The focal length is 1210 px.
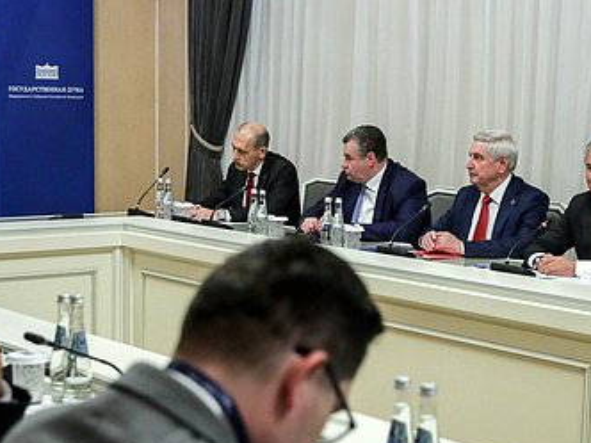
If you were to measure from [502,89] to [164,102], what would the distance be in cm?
307

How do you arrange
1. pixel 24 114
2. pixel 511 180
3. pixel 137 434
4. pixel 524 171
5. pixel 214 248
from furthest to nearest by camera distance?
pixel 24 114, pixel 524 171, pixel 511 180, pixel 214 248, pixel 137 434

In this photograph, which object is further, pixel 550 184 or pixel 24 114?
pixel 24 114

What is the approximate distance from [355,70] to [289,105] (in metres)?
0.65

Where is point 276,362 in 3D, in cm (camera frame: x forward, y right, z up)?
(113, -2, -13)

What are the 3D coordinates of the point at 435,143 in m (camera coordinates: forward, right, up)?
(6.96, 0.80, 0.45)

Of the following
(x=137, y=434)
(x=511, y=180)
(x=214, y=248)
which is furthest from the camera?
(x=511, y=180)

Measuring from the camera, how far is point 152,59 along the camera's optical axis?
29.1ft

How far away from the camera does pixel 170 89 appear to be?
347 inches

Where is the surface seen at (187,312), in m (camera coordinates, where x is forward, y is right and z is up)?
(1.18, -0.11, -0.09)

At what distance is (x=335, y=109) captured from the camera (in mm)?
7503

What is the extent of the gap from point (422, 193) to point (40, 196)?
10.8 ft

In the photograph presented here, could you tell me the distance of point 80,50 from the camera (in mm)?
8385

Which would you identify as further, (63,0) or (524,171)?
(63,0)

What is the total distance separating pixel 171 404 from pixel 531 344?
2.54 metres

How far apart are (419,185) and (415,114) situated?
3.80 feet

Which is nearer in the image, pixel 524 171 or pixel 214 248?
pixel 214 248

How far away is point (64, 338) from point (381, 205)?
11.1 ft

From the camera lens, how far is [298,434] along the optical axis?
1154 mm

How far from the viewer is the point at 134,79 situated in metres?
8.76

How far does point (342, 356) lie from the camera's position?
1170mm

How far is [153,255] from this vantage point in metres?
4.89

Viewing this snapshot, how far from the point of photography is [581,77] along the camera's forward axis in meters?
6.23
